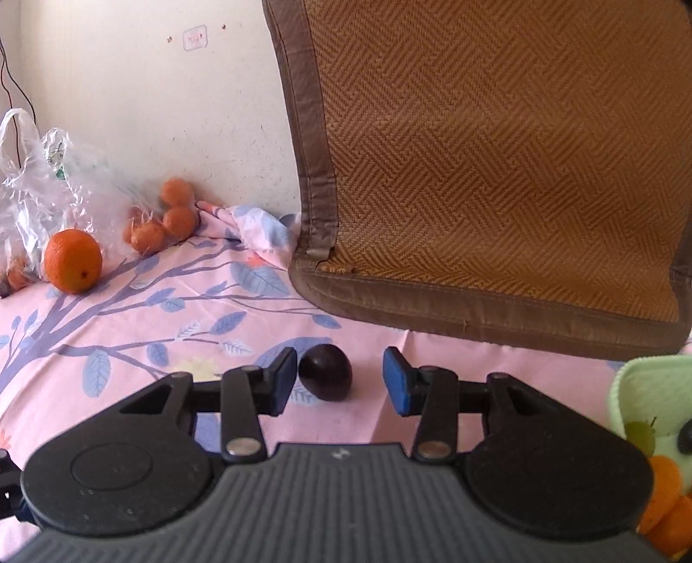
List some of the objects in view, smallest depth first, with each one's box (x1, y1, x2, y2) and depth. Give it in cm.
dark purple round fruit: [298, 344, 352, 401], 15.3 cm
brown woven mat: [267, 0, 692, 350], 20.9 cm
orange fruit: [44, 229, 103, 294], 22.4 cm
orange fruit: [122, 219, 135, 244], 29.2 cm
orange fruit: [131, 221, 166, 256], 29.8 cm
orange fruit: [127, 205, 144, 223], 31.3 cm
orange fruit: [163, 206, 198, 242], 32.1 cm
orange fruit: [160, 178, 194, 207], 32.2 cm

